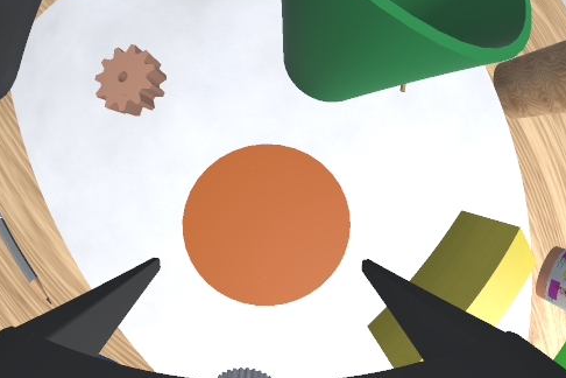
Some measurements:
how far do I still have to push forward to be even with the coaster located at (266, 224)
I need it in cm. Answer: 2.3 cm
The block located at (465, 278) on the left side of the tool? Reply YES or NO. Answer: NO
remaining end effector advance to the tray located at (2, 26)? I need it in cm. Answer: 1.8 cm
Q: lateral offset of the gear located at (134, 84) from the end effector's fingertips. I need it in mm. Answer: left: 66 mm
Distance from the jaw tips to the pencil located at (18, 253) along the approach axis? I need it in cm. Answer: 2.0 cm
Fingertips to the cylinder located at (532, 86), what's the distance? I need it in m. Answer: 0.215 m
